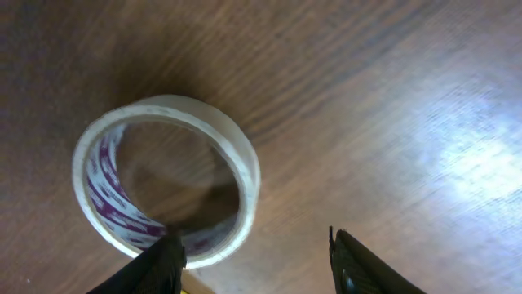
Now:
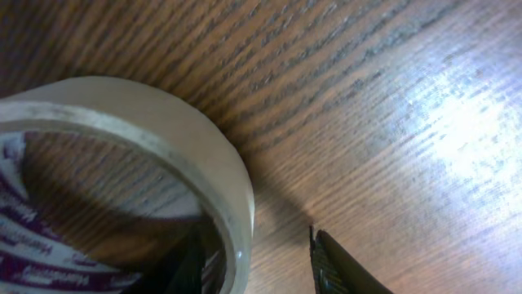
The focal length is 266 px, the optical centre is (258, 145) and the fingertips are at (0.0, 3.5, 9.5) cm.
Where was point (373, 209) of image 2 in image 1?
[337, 185]
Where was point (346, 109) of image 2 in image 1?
[314, 118]
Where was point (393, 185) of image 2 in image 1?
[349, 168]
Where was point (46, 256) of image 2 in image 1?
[123, 209]
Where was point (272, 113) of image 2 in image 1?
[271, 119]
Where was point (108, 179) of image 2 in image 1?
[167, 158]
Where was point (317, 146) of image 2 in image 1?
[299, 140]
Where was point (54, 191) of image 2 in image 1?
[132, 166]
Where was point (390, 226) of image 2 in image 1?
[350, 198]
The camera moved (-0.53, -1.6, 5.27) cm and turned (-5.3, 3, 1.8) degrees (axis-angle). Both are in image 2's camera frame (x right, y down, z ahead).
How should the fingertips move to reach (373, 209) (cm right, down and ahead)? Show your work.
Same point in image 1: (337, 185)
Lens distortion: small
With the camera's turn undone = (337, 185) rotated by (5.3, -3, -1.8) degrees = (322, 158)
Shift in x = 322 - 373 = -51 px
Pixels from centre = 322 - 258 = 64 px
Depth = (focal length × move right - pixels from centre × move ahead) / shift = (266 × (-0.53) - 64 × 5.27) / (-51) = (-140.98 - 337.28) / (-51) = -478.26 / (-51) = 9.4 cm
Right of the camera = (x - centre x) × depth / focal length = (373 - 258) × 9.4 / 266 = 4.1 cm
Down from the camera = (y - centre y) × depth / focal length = (209 - 145) × 9.4 / 266 = 2.3 cm
Offset = (right, down, depth) - fingertips = (4.1, 2.3, 9.4) - (0.0, 3.5, 9.5) = (4.1, -1.2, -0.1) cm
Between the fingers? maybe
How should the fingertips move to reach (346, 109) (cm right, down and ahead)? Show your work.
Same point in image 1: (314, 118)
Lens distortion: small
With the camera's turn undone = (314, 118) rotated by (5.3, -3, -1.8) degrees = (299, 92)
Shift in x = 299 - 346 = -47 px
Pixels from centre = 299 - 258 = 41 px
Depth = (focal length × move right - pixels from centre × move ahead) / shift = (266 × (-0.53) - 41 × 5.27) / (-47) = (-140.98 - 216.07) / (-47) = -357.05 / (-47) = 7.6 cm
Right of the camera = (x - centre x) × depth / focal length = (346 - 258) × 7.6 / 266 = 2.5 cm
Down from the camera = (y - centre y) × depth / focal length = (109 - 145) × 7.6 / 266 = -1.0 cm
Offset = (right, down, depth) - fingertips = (2.5, -1.0, 7.6) - (0.0, 3.5, 9.5) = (2.5, -4.5, -1.9) cm
Between the fingers? no
